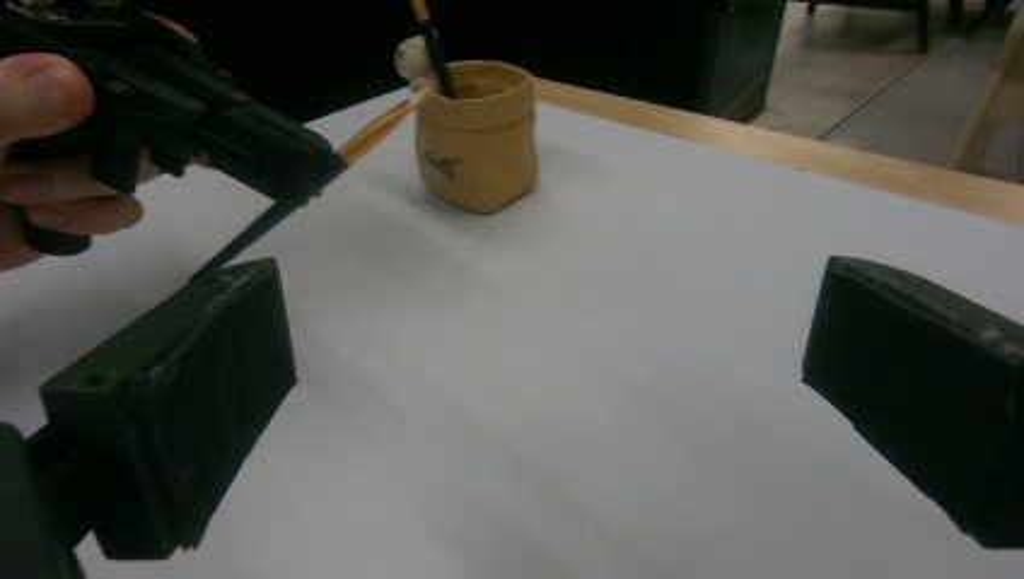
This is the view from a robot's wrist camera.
Q: What's the grasp width for the tan cup near (474, 126) in cm? Digits only.
A: 7.4
Q: How far does the tan cup near (474, 126) lie from the point of view of this shot in cm? Digits only.
A: 30.9
